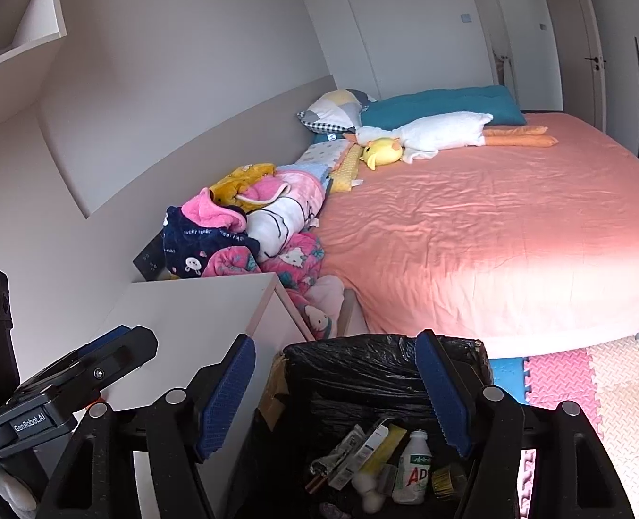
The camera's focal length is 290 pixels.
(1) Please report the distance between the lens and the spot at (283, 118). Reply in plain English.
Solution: I'd estimate 153.1 cm.
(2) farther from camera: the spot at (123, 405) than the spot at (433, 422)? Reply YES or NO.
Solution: NO
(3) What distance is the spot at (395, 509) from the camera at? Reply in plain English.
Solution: Looks like 33.2 cm.
